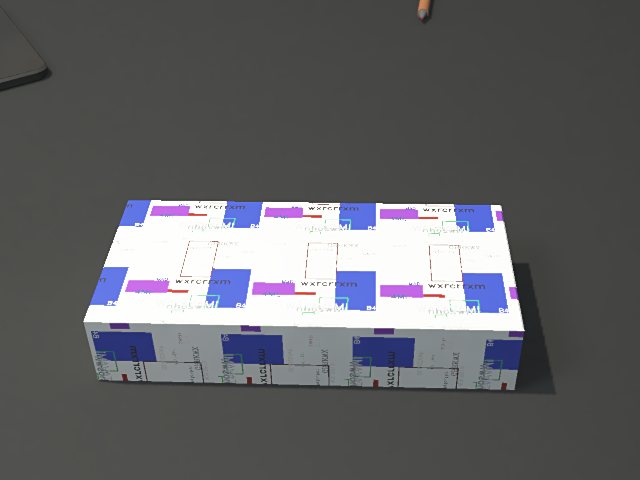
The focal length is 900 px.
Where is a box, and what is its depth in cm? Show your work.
Position in the image: (308, 295)
Edges: (96, 287), (517, 297)
Apparent size = sqrt((517 - 96)^2 + (297 - 287)^2) = 421 px
True size: about 17.7 cm
Depth = focal length * true size / apparent size = 900 * 17.7 / 421 = 37.8 cm
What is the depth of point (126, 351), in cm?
37.6
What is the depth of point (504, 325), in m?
0.359
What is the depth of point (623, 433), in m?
0.360
